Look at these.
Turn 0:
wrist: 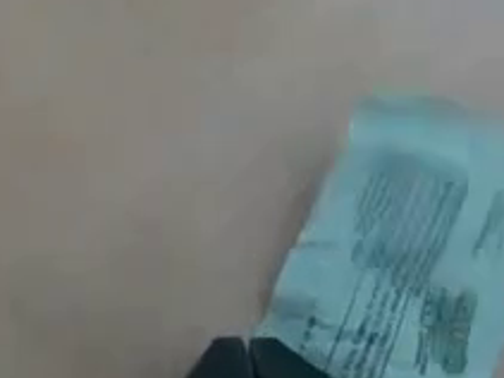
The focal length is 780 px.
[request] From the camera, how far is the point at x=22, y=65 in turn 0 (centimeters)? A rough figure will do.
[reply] 12 centimeters
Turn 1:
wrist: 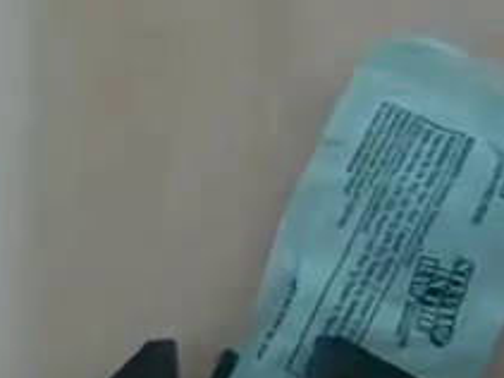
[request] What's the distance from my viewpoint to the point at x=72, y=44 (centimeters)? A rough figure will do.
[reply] 13 centimeters
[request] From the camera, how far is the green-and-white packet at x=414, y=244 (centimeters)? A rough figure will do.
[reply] 11 centimeters
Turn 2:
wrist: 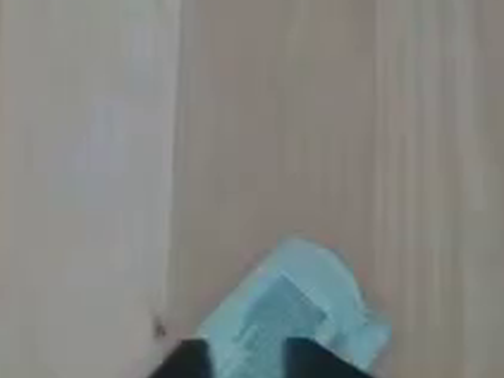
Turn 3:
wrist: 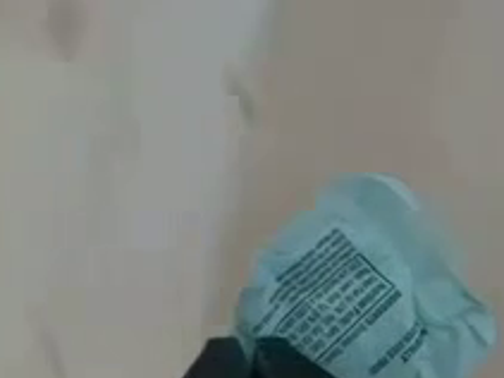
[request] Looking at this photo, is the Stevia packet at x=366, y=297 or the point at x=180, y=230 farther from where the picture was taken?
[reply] the point at x=180, y=230
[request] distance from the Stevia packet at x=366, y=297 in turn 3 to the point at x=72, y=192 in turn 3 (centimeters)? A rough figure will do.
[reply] 10 centimeters
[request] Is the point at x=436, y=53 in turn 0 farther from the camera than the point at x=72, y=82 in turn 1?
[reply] yes
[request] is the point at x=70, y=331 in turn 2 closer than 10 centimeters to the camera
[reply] no
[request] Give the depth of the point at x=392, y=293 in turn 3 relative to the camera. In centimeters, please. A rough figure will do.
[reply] 11 centimeters
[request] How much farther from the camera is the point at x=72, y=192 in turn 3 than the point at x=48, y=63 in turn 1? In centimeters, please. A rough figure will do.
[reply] 7 centimeters
